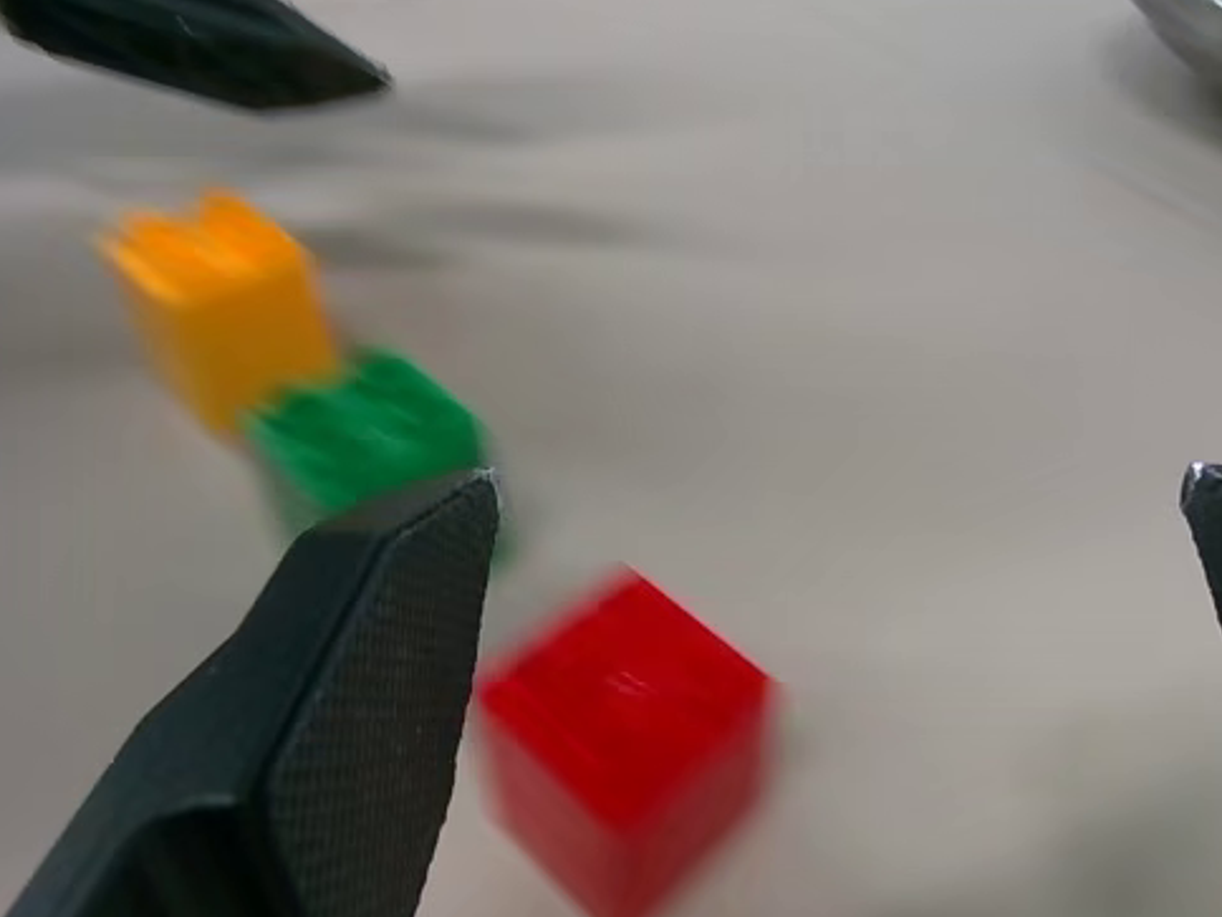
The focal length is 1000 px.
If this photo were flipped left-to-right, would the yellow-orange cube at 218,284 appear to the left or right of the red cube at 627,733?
Right
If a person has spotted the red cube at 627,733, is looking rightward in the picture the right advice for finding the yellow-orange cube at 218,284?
No
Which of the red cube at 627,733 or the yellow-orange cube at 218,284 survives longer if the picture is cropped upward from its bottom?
The yellow-orange cube
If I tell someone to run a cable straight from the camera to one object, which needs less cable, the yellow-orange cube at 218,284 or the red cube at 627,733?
The red cube
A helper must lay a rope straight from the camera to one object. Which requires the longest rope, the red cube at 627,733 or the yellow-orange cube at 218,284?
The yellow-orange cube
